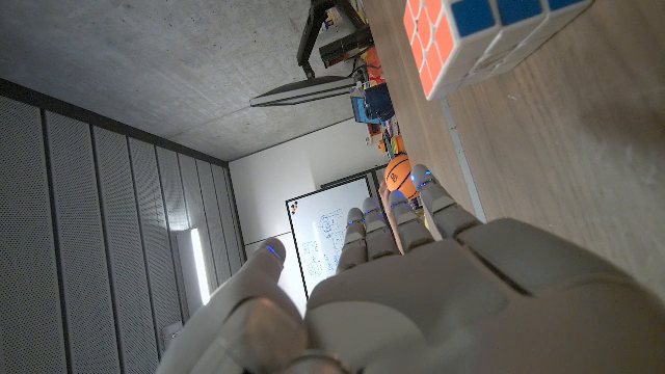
How far does the camera sit from the spot at (204, 192)? -> The depth is 206 cm.
Guess how far the spot at (149, 316) is from the lens. -> Around 137 cm.
How much further away from here is the spot at (275, 177) than the spot at (607, 54)? -> Roughly 232 cm farther from the camera.
please estimate depth for the spot at (347, 124) -> 234 cm, roughly.
What depth does the camera see the spot at (500, 109) at? -> Maybe 17 cm.
how far the spot at (204, 192) from the spot at (149, 316) -> 98 cm
how about the spot at (78, 244), is it farther than 50 cm from the camera
Write 1 for yes and 0 for no. -> 1
